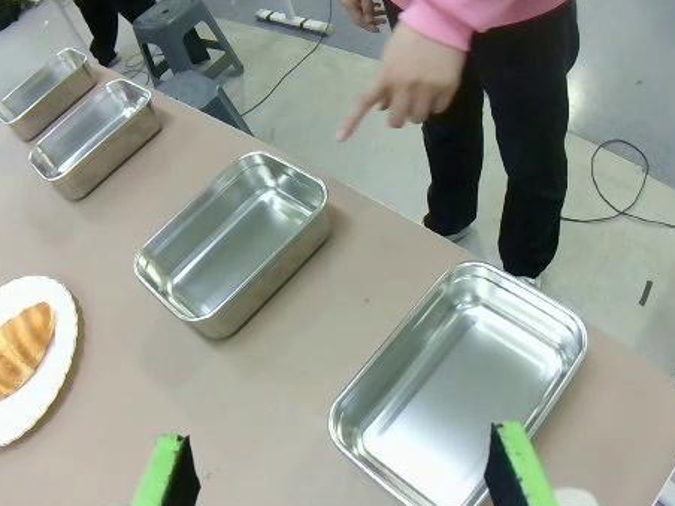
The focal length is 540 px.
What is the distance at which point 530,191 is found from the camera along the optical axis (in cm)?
113.3

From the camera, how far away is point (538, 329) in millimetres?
412

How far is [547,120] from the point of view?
95.2cm

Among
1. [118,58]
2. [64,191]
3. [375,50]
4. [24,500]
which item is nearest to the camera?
[24,500]

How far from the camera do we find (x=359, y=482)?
39.3 centimetres

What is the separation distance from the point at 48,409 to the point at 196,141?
38.4 centimetres

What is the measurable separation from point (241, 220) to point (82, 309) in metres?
0.209

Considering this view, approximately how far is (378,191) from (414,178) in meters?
0.130

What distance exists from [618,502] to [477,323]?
7.54 inches

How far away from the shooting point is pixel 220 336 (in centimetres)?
48.3

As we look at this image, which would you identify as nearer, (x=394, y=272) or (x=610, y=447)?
(x=610, y=447)

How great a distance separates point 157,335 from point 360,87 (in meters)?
1.799

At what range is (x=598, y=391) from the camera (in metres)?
0.390

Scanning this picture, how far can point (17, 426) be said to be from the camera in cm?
47.2

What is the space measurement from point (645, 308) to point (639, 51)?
122.2 cm

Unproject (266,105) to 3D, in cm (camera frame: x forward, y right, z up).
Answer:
(219.7, -29.2, 62.4)

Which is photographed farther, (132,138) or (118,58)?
(118,58)

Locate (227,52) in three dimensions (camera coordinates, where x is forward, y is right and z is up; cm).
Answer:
(229.7, -48.6, 91.2)

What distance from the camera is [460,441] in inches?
15.55

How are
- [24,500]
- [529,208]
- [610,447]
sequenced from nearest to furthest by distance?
1. [610,447]
2. [24,500]
3. [529,208]

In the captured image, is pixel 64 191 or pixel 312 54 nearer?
pixel 64 191

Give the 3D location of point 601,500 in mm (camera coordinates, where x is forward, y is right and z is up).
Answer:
(341, 201, -181)

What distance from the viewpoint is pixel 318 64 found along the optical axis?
2.275 meters
